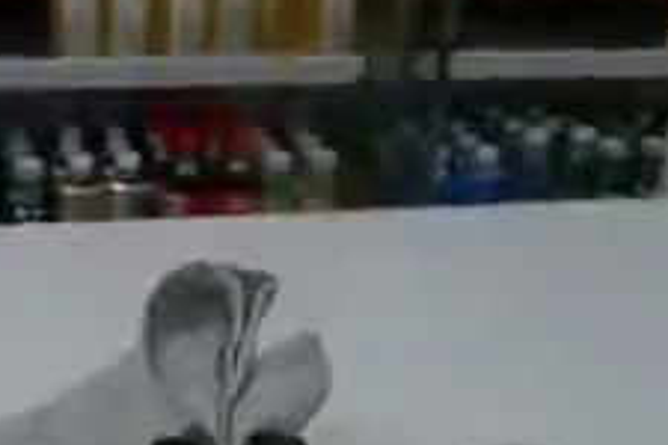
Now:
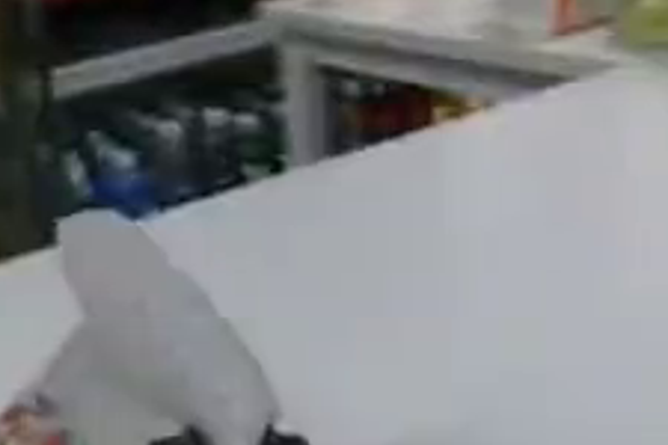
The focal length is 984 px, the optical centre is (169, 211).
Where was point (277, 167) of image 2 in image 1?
[636, 193]
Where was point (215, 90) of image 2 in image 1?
[581, 109]
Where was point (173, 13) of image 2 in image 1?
[571, 23]
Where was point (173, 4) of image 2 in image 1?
[574, 14]
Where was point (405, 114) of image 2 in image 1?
out of view
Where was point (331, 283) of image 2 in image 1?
out of view
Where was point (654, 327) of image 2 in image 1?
out of view
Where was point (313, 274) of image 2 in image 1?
out of view
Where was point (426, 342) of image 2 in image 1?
out of view
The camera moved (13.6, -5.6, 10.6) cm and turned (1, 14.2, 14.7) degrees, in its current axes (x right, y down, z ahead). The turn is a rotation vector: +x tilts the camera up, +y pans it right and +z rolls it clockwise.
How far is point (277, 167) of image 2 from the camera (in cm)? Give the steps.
Match in image 1: (636, 193)
Lens distortion: small
Corrected for the turn = (636, 193) rotated by (-1, -14.2, -14.7) degrees = (350, 132)
Parallax in x = 350 - 277 = 73 px
Pixels from centre = 350 - 169 = 181 px
Depth = (focal length · move right - pixels from centre · move ahead) / parallax = (984 · 13.6 - 181 · 10.6) / 73 = (13382.4 - 1918.6) / 73 = 11463.8 / 73 = 157.0 cm
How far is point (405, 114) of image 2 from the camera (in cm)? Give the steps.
Match in image 1: out of view, so can't triangulate
Estimated depth ≈ 168.1 cm
